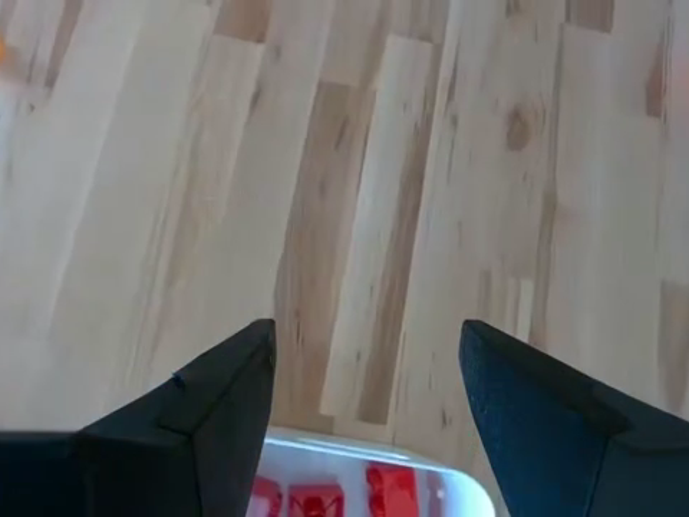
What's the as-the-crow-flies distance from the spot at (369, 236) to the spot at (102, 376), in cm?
19.6 centimetres.

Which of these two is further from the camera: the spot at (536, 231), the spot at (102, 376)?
The spot at (536, 231).

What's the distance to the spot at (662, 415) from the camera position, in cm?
6.6 centimetres.

